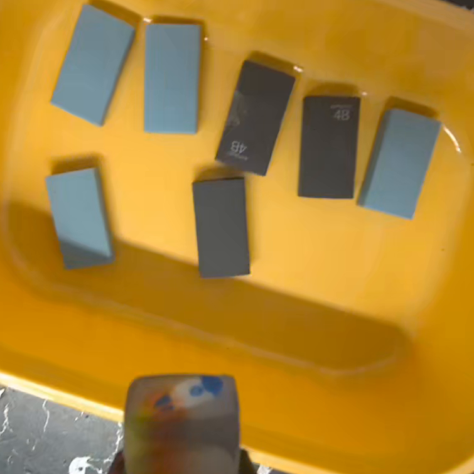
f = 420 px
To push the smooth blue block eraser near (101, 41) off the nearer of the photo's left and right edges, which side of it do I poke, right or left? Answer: right
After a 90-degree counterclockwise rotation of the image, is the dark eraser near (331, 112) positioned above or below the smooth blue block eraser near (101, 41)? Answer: above
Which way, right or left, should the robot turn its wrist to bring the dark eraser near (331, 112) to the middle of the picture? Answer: right
